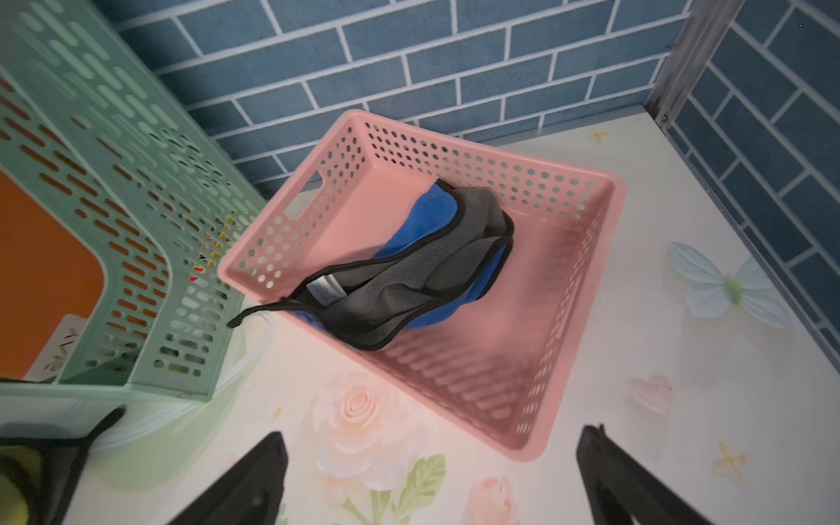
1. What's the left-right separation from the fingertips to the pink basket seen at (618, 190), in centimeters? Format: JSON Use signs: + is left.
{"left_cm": -18.2}
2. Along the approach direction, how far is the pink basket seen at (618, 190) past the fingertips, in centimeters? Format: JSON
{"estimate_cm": 22.1}
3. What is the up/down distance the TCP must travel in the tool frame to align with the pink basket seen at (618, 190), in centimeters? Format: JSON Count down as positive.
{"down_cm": -2.7}
